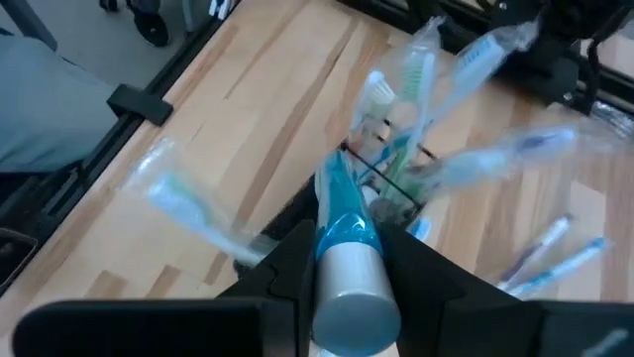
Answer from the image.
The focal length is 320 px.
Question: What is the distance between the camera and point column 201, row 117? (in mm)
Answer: 333 mm

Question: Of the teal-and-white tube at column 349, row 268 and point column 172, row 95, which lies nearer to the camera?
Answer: the teal-and-white tube at column 349, row 268

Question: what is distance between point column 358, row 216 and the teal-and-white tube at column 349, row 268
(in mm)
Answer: 24 mm

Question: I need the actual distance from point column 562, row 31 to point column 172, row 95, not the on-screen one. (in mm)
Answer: 424 mm

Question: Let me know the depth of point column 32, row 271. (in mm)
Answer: 261 mm

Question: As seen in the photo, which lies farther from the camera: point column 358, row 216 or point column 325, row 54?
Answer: point column 325, row 54

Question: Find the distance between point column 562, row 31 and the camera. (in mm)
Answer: 346 mm

